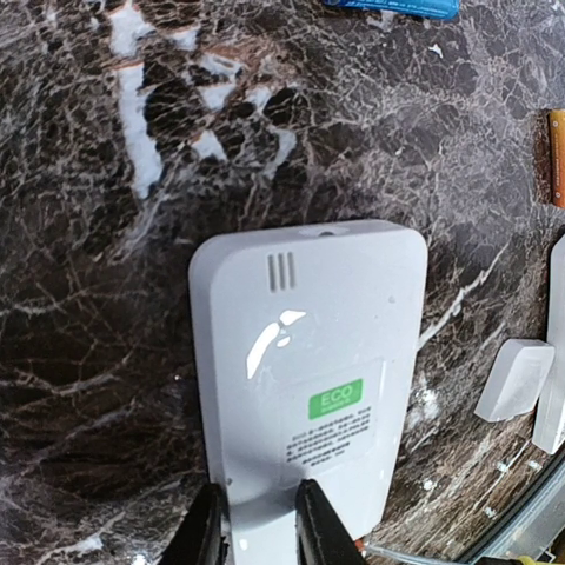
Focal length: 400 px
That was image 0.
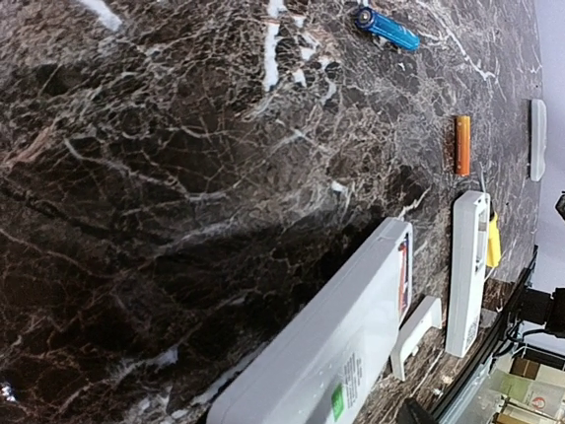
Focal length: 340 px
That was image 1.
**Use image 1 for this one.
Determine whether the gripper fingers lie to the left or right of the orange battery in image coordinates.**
left

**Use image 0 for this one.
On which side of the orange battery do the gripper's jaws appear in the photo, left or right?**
left

